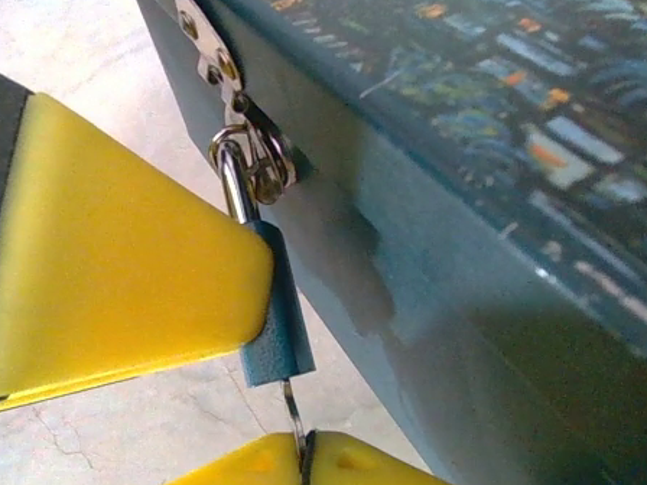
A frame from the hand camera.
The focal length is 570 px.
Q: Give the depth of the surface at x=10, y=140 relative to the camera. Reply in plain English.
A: The estimated depth of the surface at x=10, y=140 from the camera is 60mm.
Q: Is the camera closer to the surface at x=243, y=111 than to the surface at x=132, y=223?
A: No.
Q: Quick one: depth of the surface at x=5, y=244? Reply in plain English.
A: The estimated depth of the surface at x=5, y=244 from the camera is 58mm.
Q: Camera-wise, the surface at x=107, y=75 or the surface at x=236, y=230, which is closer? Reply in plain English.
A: Of the surface at x=107, y=75 and the surface at x=236, y=230, the camera is closer to the surface at x=236, y=230.
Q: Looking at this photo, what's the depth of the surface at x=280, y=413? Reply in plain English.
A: The picture puts the surface at x=280, y=413 at a depth of 188mm.
